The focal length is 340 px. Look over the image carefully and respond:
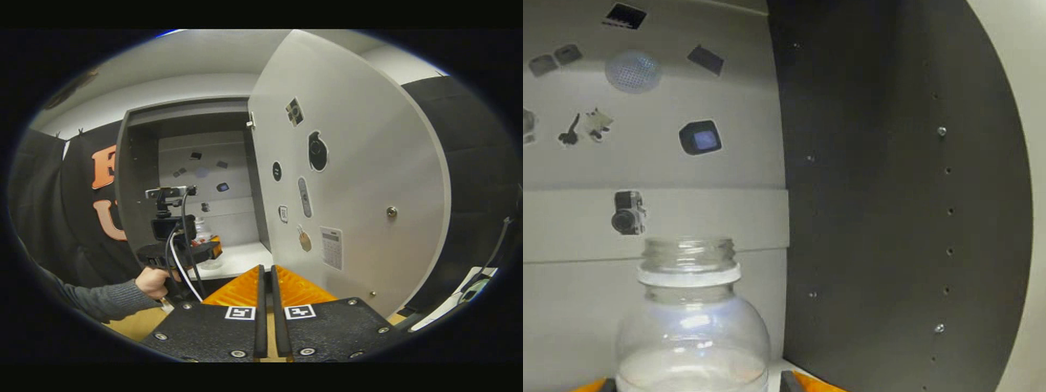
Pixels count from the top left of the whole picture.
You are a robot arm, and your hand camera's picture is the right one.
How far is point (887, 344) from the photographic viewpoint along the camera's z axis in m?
0.261

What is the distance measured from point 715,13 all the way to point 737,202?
0.967ft

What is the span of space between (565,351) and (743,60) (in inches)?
17.11

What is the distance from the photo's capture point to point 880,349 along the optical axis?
266 millimetres

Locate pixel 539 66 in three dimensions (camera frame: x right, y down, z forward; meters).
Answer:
(-0.246, -0.170, 0.268)

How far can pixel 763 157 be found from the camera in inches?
15.71

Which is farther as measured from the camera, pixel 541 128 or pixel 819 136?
pixel 819 136

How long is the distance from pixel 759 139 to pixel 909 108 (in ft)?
0.637

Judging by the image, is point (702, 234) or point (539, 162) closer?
point (539, 162)

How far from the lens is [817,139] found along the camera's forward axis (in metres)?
0.361

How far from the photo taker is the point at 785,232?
1.298 feet

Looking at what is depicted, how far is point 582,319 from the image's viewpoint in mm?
259

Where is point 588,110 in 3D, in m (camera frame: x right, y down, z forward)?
(-0.194, -0.106, 0.297)

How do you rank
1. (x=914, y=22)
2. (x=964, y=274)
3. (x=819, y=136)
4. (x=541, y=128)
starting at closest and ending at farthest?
(x=964, y=274) < (x=914, y=22) < (x=541, y=128) < (x=819, y=136)

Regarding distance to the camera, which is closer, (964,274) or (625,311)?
(964,274)

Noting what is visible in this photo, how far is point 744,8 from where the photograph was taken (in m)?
0.419

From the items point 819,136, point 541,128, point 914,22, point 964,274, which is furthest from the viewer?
point 819,136

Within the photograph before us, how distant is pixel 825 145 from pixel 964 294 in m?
0.216

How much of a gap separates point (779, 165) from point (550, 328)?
325mm

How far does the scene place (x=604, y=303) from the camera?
274 millimetres

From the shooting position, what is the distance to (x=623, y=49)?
1.058ft

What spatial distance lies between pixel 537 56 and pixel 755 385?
39.3cm

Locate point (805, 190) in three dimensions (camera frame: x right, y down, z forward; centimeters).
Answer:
(2.4, -0.8, 37.9)
